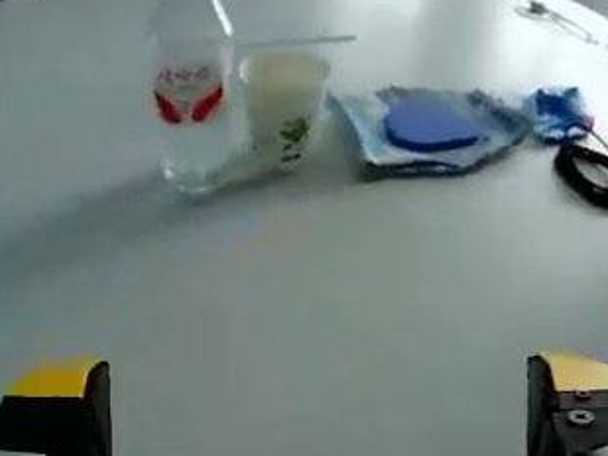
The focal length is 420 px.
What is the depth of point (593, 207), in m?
0.35
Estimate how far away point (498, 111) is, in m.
0.43
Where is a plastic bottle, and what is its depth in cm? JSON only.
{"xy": [193, 42], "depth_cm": 23.5}
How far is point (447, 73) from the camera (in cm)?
54.3
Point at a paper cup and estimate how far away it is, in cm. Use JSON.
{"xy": [276, 111], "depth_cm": 29.1}
